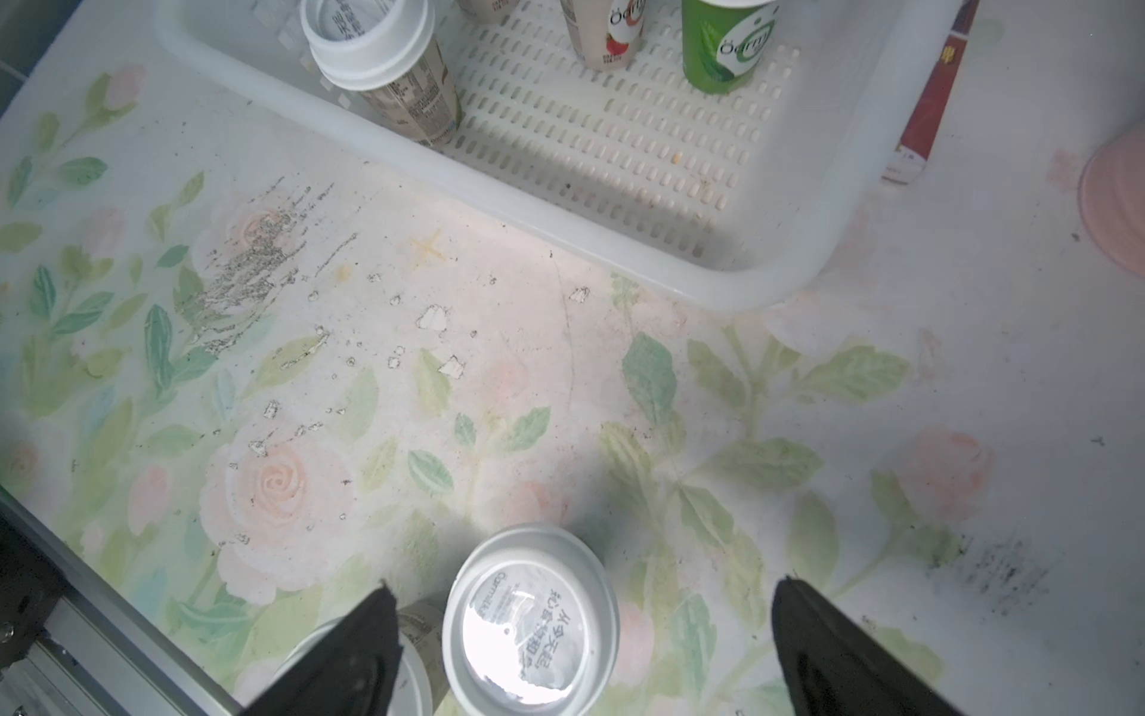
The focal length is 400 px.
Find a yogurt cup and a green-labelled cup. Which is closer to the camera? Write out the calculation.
Yogurt cup: pixel (531, 639), depth ≈ 16.3 cm
Green-labelled cup: pixel (729, 28), depth ≈ 21.6 cm
Compare the depths: 16.3 < 21.6
Closer: yogurt cup
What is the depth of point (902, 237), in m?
0.238
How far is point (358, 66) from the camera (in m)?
0.214
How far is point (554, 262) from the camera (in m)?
0.266
